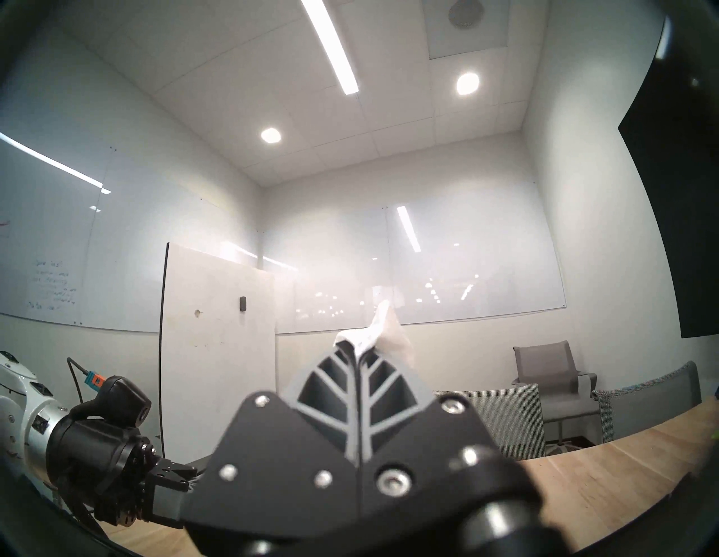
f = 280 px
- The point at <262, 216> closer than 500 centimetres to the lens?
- yes
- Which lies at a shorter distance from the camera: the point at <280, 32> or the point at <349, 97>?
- the point at <280, 32>
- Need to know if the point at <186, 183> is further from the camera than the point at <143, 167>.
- yes
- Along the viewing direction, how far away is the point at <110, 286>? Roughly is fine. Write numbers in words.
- one hundred fifty-two centimetres
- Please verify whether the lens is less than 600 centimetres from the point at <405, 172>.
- yes
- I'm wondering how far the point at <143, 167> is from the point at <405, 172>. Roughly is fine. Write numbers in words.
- two hundred thirty-nine centimetres
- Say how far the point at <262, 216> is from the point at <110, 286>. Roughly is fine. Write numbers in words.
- two hundred one centimetres
